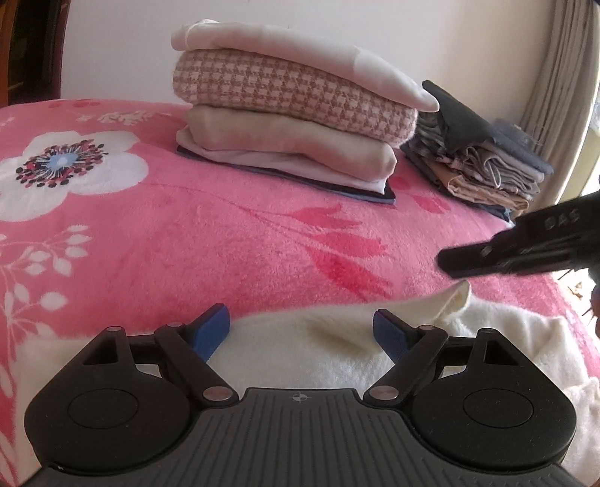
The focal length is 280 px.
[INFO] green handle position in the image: no green handle in view
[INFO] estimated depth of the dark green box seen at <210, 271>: not in the image
[INFO] can see the pink floral blanket: yes
[INFO] cream garment position in the image: <319, 356>
[INFO] point <164, 251> or point <439, 83> in front: point <164, 251>
